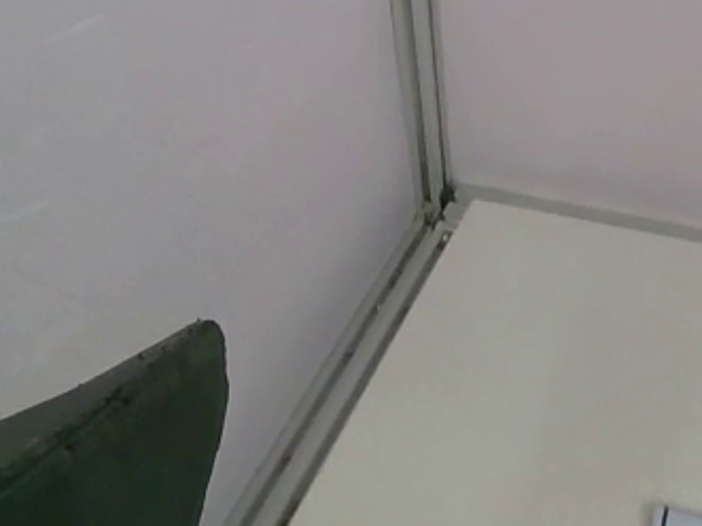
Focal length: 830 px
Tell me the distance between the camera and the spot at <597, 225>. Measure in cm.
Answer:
73.6
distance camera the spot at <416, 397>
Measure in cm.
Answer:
63.0
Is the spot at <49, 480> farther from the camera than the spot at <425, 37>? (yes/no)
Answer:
no
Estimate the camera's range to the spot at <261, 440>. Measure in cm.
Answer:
65.0
